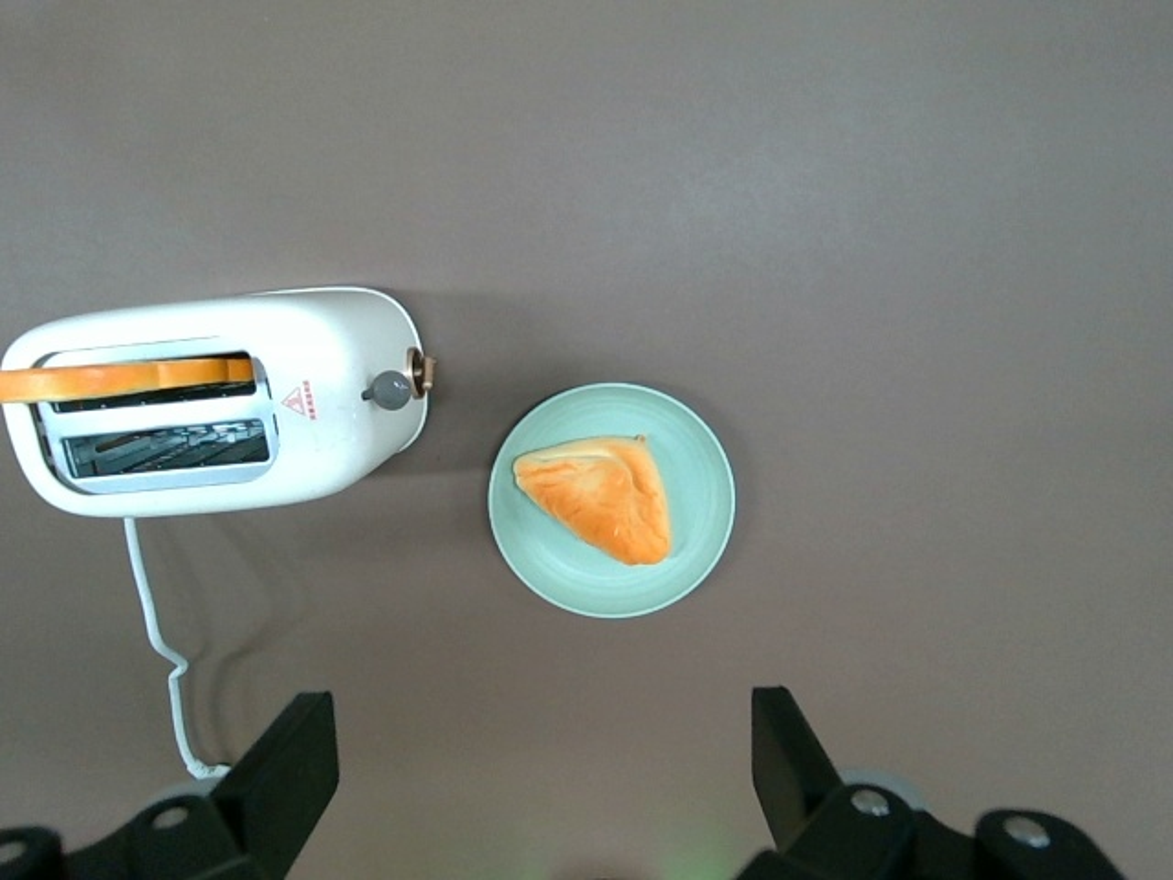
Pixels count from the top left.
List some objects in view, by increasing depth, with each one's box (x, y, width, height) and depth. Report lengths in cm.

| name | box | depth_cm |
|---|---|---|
| golden bread pastry | [0, 358, 253, 45] | 34.9 |
| white toaster | [2, 286, 432, 231] | 41.9 |
| golden bread pastry | [513, 436, 158, 129] | 54.3 |
| light green plate | [489, 383, 246, 235] | 60.1 |

